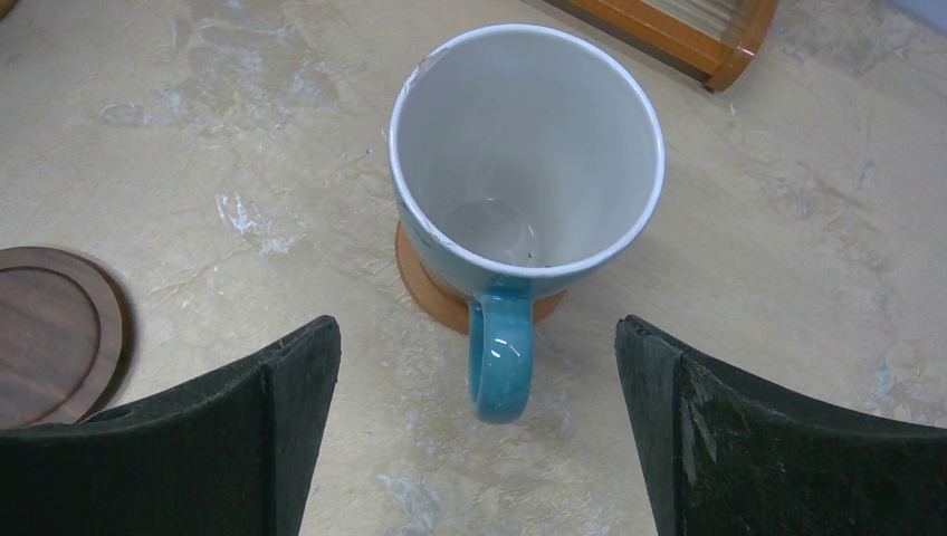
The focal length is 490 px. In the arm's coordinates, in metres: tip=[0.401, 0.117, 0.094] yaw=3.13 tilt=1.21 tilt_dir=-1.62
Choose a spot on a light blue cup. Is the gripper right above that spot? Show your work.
Light blue cup: at (527, 142)
Going straight down, the gripper lands at: (477, 325)
Offset right in the picture ≈ 0.021 m
Offset up in the picture ≈ 0.077 m
Picture right, in the arm's axes = (cos(yaw), sin(yaw)) = (cos(3.13), sin(3.13)) = (-1.000, 0.012)
Picture up, in the arm's axes = (-sin(yaw), cos(yaw)) = (-0.012, -1.000)
Move = offset right · picture right + offset up · picture up = 0.021 · (-1.000, 0.012) + 0.077 · (-0.012, -1.000) = (-0.022, -0.077) m
New position = tip + move = (0.401, 0.117) + (-0.022, -0.077) = (0.379, 0.040) m
Distance to move = √((-0.022)² + (-0.077)²) = 0.080 m
Lined up (within 0.02 m)? 0.080 ≥ 0.02, so no
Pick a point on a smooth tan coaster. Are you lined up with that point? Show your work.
Smooth tan coaster: at (442, 304)
Going straight down, the gripper lands at: (477, 325)
Offset right in the picture ≈ -0.009 m
Offset up in the picture ≈ 0.026 m
Picture right, in the arm's axes = (cos(yaw), sin(yaw)) = (cos(3.13), sin(3.13)) = (-1.000, 0.012)
Picture up, in the arm's axes = (-sin(yaw), cos(yaw)) = (-0.012, -1.000)
Move = offset right · picture right + offset up · picture up = -0.009 · (-1.000, 0.012) + 0.026 · (-0.012, -1.000) = (0.009, -0.026) m
New position = tip + move = (0.401, 0.117) + (0.009, -0.026) = (0.410, 0.091) m
Distance to move = √(0.009² + (-0.026)²) = 0.028 m
Lined up (within 0.02 m)? 0.028 ≥ 0.02, so no
